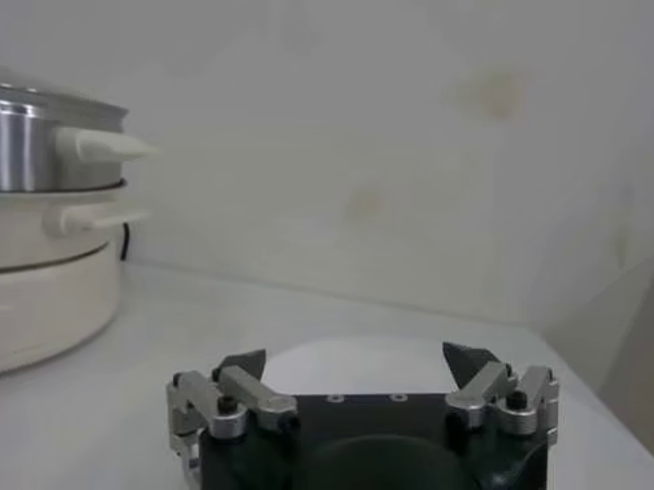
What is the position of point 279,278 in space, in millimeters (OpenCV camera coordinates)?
(-72, 51, 665)

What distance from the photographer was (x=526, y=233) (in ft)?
1.990

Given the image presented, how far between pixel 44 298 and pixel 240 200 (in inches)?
12.93

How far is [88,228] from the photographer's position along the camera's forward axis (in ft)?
1.113

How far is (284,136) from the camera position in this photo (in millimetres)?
615

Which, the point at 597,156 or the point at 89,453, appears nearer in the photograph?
the point at 89,453

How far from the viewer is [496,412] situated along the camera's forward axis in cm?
14.8

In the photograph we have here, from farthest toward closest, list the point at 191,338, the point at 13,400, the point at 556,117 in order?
the point at 556,117 → the point at 191,338 → the point at 13,400

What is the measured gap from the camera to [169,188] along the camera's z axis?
65.3 centimetres

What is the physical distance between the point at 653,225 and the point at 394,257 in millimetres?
353

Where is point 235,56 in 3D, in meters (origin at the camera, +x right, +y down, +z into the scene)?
(-0.124, -0.254, 0.597)

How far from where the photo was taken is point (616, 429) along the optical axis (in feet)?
1.277

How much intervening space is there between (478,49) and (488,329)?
373 mm

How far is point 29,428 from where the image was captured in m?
0.303

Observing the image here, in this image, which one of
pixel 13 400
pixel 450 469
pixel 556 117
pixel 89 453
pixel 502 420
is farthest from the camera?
pixel 556 117

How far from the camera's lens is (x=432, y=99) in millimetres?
579

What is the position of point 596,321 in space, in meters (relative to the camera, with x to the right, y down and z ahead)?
(0.391, 0.111, 0.623)

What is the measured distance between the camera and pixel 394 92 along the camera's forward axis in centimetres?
58.2

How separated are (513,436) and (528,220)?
520 mm

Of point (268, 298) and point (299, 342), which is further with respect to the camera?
point (268, 298)

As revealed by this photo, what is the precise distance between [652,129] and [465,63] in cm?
25.7

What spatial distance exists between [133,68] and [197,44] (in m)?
0.108

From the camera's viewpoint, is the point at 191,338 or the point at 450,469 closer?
the point at 450,469
